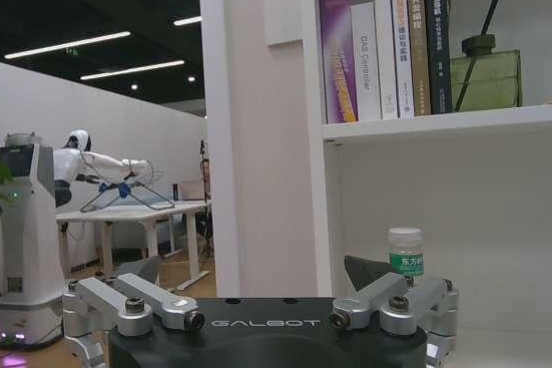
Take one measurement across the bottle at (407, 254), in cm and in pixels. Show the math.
Physical size ≈ 3.9 cm
Opposite edges: (388, 255), (421, 254)
Size in the image = √((421 - 388)² + (255 - 254)²) = 33 px
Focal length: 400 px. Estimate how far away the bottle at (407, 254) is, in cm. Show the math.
Depth = focal length × physical size / size in the image = 400 × 3.9 / 33 = 47.3 cm
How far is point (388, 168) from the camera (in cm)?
70.0
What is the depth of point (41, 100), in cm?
406.1
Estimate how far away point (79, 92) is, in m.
4.485
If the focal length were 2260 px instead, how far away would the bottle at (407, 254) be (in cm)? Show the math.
Depth = focal length × physical size / size in the image = 2260 × 3.9 / 33 = 267.1 cm
